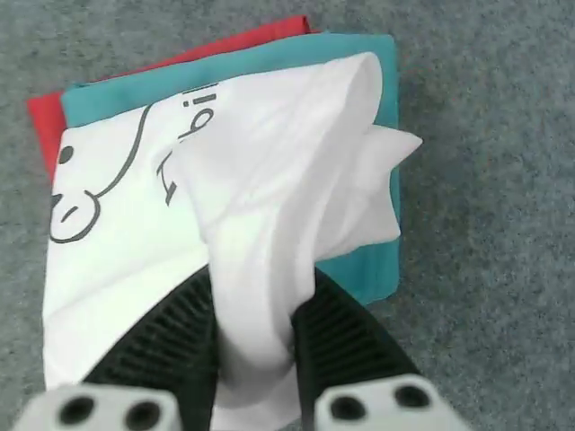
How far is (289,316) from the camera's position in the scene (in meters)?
0.109

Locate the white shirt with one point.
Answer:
(270, 206)

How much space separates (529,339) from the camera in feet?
0.832

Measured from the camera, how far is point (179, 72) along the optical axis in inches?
8.15

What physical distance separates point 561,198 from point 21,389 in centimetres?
34.3

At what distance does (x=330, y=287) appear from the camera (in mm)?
114

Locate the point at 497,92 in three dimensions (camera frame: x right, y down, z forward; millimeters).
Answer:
(133, -74, 254)

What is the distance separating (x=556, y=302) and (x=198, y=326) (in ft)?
0.819

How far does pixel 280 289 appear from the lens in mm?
107

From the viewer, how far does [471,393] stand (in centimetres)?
25.0

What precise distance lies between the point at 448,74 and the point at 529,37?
5.7cm

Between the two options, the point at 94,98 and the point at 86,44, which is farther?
the point at 86,44

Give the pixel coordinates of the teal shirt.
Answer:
(388, 90)

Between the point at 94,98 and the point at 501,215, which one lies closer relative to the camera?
the point at 94,98

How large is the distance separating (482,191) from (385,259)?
89 millimetres

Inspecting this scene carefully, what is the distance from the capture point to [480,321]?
0.827 ft

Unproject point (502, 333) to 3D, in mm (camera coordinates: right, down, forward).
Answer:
(135, 75, 253)

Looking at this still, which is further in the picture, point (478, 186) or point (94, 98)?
point (478, 186)

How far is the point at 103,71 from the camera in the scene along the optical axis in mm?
243
